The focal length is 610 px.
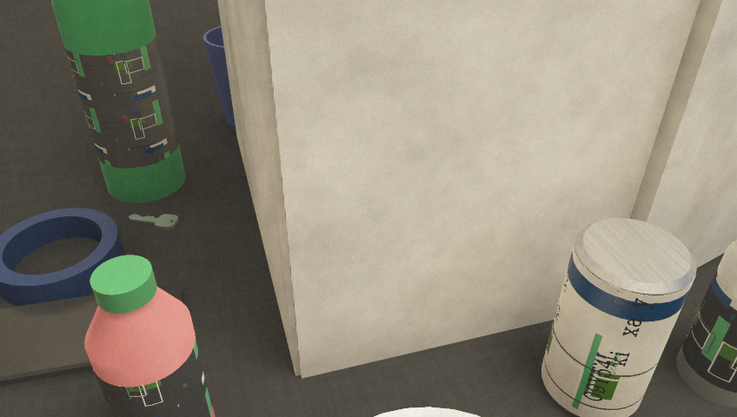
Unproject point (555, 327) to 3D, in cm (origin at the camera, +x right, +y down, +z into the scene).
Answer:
(11.9, 7.6, 38.7)

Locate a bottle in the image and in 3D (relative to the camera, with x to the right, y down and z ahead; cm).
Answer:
(144, 345), at (-11.5, 7.0, 31.2)

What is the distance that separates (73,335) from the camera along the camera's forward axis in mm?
442

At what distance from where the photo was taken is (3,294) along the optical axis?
47.7 cm

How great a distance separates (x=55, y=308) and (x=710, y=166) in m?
0.491

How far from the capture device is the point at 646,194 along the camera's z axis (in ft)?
1.342

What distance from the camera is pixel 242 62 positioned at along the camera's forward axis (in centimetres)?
41.2

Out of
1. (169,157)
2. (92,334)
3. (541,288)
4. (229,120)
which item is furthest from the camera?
(229,120)

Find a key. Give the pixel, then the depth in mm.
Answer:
(158, 221), 560 mm

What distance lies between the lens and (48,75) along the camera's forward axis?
83.1 cm

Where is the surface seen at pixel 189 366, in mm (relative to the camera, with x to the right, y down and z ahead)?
(-100, 88, 339)

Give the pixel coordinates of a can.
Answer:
[614,315]

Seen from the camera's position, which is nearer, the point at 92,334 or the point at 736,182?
the point at 92,334

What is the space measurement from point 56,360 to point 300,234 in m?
0.214

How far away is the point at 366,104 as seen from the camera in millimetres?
313

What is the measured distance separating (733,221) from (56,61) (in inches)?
33.93

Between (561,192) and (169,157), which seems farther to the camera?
(169,157)

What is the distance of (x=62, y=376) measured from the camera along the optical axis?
1.386 ft

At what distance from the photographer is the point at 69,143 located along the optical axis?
2.234ft

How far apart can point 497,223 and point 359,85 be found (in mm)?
141
